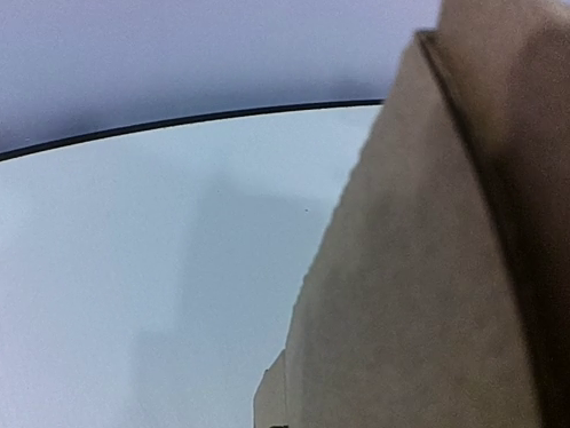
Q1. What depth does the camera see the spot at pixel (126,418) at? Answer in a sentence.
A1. The camera is 17.7cm from the spot at pixel (126,418).

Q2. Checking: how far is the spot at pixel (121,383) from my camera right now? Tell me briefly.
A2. 19.0cm or so.

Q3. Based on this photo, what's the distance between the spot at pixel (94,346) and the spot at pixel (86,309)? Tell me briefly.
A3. ~2.6cm

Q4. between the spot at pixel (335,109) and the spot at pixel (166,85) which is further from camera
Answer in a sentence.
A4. The spot at pixel (335,109) lies farther out.

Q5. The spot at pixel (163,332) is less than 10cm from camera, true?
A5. nope

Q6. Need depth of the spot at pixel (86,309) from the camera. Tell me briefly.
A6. 21.5cm.

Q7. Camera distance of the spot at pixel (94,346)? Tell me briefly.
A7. Maybe 20.0cm.

